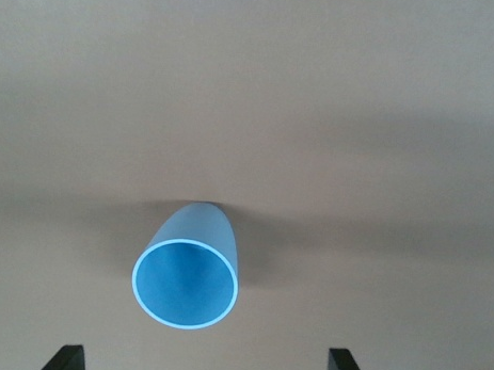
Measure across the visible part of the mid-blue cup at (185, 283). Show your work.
True span ≈ 10.3 cm
Edge pixels: (185, 207), (185, 328)
Apparent span = 328 - 207 = 121 px
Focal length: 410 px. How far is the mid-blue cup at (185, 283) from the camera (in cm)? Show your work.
Depth = focal length × true span / apparent span = 410 × 10.3 / 121 = 34.9 cm
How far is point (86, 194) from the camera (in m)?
0.39
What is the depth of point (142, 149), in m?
0.37
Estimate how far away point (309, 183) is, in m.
0.38
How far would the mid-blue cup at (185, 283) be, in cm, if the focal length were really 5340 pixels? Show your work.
Depth = focal length × true span / apparent span = 5340 × 10.3 / 121 = 454.6 cm
